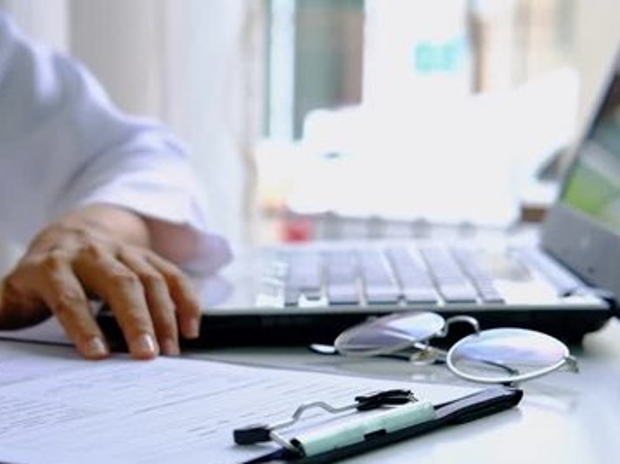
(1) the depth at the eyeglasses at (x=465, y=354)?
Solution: 33.7 inches
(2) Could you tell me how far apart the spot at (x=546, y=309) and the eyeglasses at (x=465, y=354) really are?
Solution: 3.3 inches
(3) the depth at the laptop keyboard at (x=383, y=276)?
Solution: 41.1 inches
